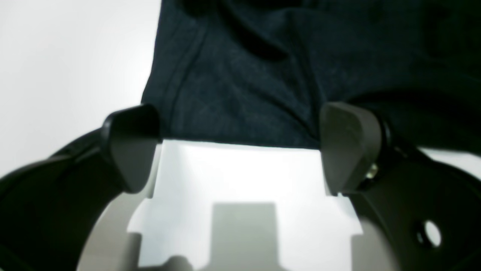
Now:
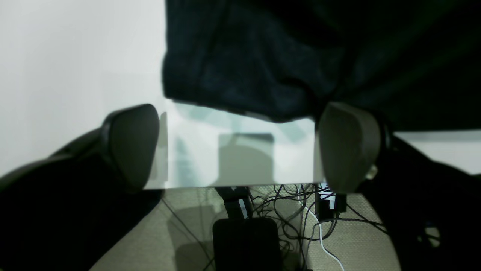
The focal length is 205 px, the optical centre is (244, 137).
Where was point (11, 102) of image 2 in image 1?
out of view
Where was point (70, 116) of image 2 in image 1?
out of view
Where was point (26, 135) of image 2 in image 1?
out of view
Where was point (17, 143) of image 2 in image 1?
out of view
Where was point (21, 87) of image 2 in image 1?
out of view
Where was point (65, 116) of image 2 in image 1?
out of view
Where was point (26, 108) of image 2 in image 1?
out of view
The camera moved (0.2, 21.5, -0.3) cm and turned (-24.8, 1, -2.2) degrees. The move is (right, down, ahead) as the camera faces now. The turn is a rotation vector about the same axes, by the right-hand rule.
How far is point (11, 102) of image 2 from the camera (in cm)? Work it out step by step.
In image 1: out of view, so can't triangulate
Depth ≈ 13.9 cm
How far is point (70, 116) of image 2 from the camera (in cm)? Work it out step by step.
In image 1: out of view, so can't triangulate
Depth ≈ 13.6 cm
